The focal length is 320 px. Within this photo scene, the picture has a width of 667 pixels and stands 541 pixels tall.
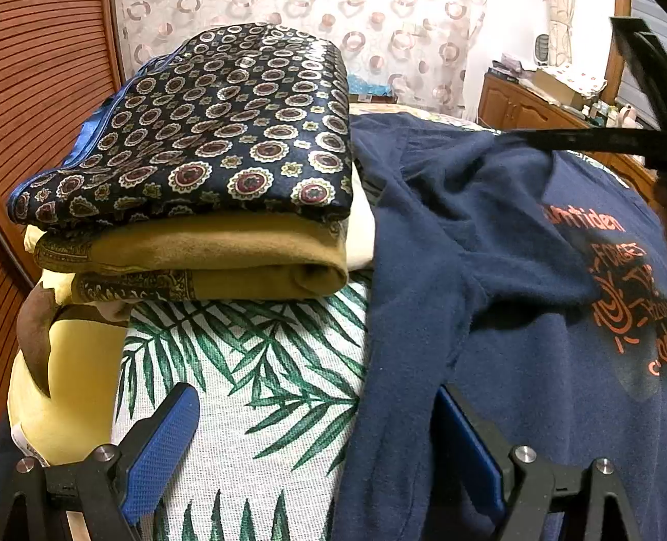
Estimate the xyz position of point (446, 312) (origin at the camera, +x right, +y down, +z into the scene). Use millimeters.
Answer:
(49, 17, 131)

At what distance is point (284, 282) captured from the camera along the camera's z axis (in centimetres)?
12.8

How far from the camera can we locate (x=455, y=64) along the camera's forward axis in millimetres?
1657

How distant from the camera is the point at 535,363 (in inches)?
4.64

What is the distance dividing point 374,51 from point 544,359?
81.75 inches

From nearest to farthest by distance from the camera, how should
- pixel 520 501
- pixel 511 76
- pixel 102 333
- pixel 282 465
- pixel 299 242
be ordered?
pixel 520 501
pixel 282 465
pixel 299 242
pixel 102 333
pixel 511 76

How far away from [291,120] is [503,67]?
227.5 cm

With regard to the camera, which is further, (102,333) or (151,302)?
(102,333)

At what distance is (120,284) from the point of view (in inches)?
4.87

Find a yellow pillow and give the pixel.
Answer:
(61, 386)

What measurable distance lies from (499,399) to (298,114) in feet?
0.523

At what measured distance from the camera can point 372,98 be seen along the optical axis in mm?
1647

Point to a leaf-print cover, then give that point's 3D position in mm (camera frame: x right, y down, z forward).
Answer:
[246, 397], at (-33, 47, 108)

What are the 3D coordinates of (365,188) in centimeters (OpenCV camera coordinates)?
(2.2, -5.5, 20.7)

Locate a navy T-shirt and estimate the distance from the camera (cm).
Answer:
(501, 295), 14.0 cm

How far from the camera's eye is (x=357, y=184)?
7.64 inches

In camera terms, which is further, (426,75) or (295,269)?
(426,75)

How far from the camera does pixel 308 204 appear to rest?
0.371 ft

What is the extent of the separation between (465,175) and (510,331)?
0.453 feet

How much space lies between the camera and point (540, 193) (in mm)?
240
